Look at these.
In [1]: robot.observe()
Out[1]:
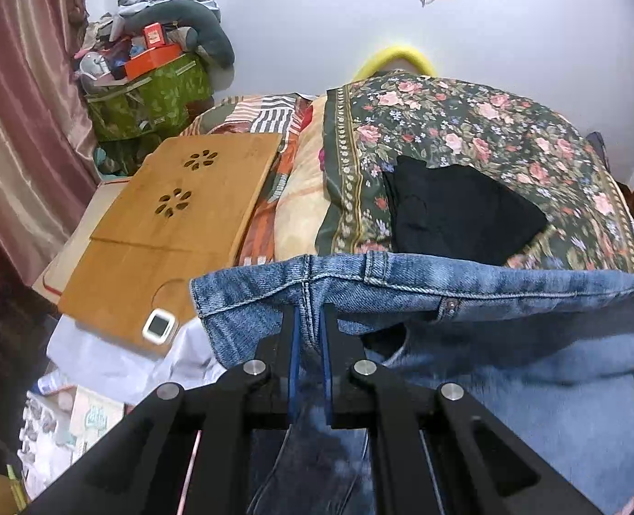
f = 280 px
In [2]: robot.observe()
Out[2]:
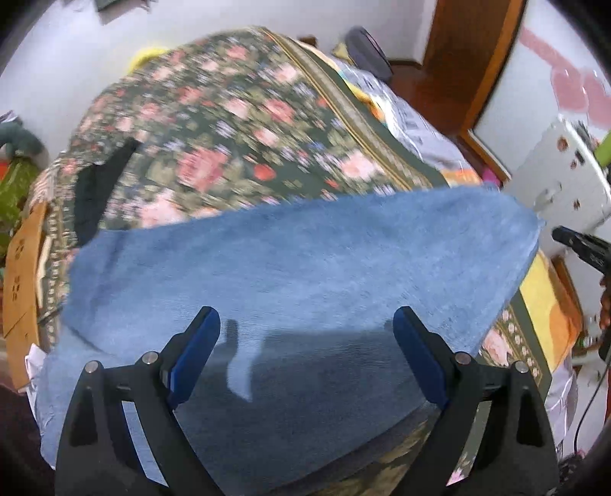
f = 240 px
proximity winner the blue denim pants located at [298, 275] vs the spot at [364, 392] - the spot at [364, 392]
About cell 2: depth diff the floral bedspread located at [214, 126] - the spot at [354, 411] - 16.6 cm
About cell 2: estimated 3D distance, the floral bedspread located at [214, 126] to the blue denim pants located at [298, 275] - 24.5 cm
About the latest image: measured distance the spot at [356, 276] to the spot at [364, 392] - 8.0 cm
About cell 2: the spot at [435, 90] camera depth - 134.6 cm
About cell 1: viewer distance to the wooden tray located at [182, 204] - 46.7 cm
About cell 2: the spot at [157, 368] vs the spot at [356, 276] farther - the spot at [356, 276]
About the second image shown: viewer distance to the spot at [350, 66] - 41.4 cm
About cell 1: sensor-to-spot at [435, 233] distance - 38.3 cm
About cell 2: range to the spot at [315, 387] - 11.3 cm
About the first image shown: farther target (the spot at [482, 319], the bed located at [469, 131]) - the bed located at [469, 131]
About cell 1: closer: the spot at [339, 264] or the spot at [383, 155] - the spot at [339, 264]
